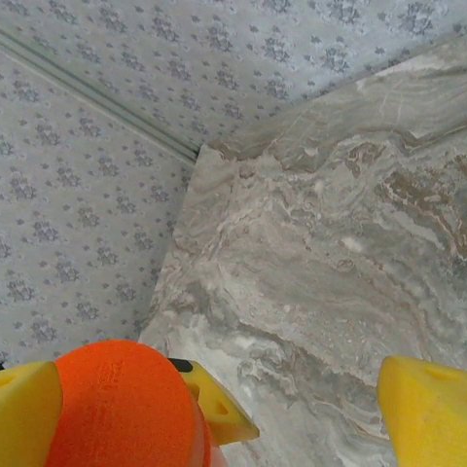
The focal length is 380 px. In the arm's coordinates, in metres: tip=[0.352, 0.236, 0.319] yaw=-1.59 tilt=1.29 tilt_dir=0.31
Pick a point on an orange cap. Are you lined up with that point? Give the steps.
Orange cap: at (130, 413)
Spot straight below the gripper: right of the image
Error right in the image ≈ -0.021 m
Error up in the image ≈ -0.006 m
Image right, in the arm's axes = (cos(yaw), sin(yaw)) = (cos(-1.59), sin(-1.59)) = (-0.019, -1.000)
Image up, in the arm's axes = (-sin(yaw), cos(yaw)) = (1.000, -0.019)
Move = error right * image right + error up * image up = -0.021 * (-0.019, -1.000) + (-0.006) * (1.000, -0.019) = (-0.006, 0.021) m
New position = tip + move = (0.352, 0.236) + (-0.006, 0.021) = (0.346, 0.257) m
Distance to move = sqrt((-0.006)^2 + 0.021^2) = 0.022 m
Lined up (within 0.02 m)? 0.022 >= 0.02, so no
